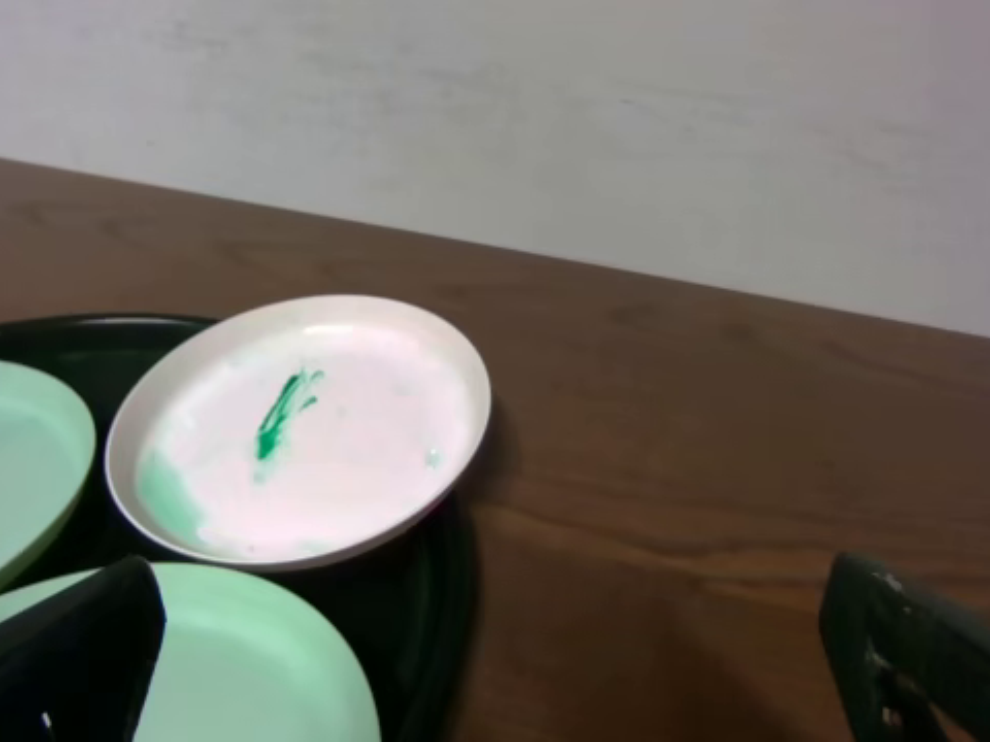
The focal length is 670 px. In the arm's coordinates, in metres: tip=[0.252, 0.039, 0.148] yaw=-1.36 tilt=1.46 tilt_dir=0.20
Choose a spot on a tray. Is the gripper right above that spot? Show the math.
Tray: pixel (394, 596)
Where the gripper would land: below the image
Offset right in the image ≈ -0.024 m
Offset up in the image ≈ 0.125 m
Image right, in the arm's axes = (cos(yaw), sin(yaw)) = (cos(-1.36), sin(-1.36)) = (0.209, -0.978)
Image up, in the arm's axes = (-sin(yaw), cos(yaw)) = (0.978, 0.209)
Move = offset right × image right + offset up × image up = -0.024 × (0.209, -0.978) + 0.125 × (0.978, 0.209) = (0.117, 0.050) m
Target = tip + move = (0.252, 0.039) + (0.117, 0.050) = (0.369, 0.089) m
Length of the move = √(0.117² + 0.050²) = 0.127 m
Lined up (within 0.02 m)? 0.127 ≥ 0.02, so no
